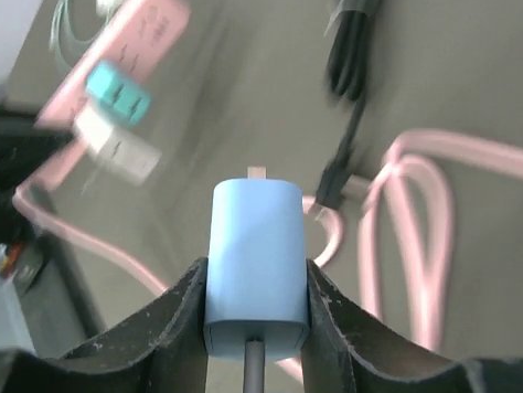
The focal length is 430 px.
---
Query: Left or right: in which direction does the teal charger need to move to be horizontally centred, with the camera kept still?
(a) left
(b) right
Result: (b)
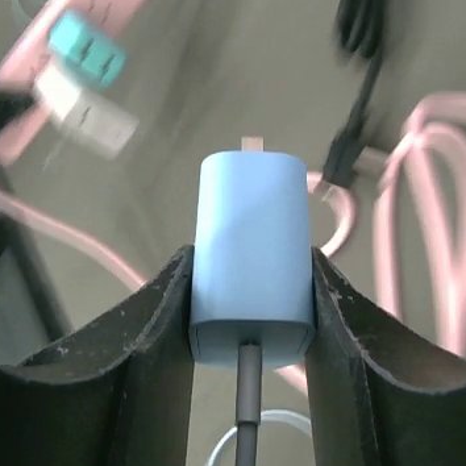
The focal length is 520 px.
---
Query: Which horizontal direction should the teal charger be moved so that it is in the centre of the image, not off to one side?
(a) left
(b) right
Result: (b)
